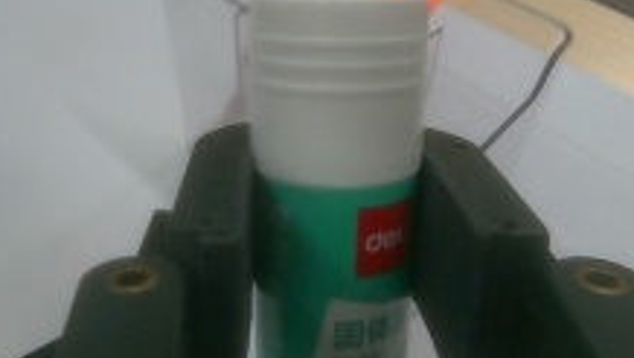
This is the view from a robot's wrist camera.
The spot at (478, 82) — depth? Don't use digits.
Twenty-two centimetres.
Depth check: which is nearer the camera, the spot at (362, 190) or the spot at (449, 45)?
The spot at (362, 190).
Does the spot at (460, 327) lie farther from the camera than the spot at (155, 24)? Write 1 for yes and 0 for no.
0
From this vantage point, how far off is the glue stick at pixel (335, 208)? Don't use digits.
Seven centimetres.
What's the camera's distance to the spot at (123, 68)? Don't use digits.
Thirty-two centimetres.
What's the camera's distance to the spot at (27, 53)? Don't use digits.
Thirty-two centimetres.
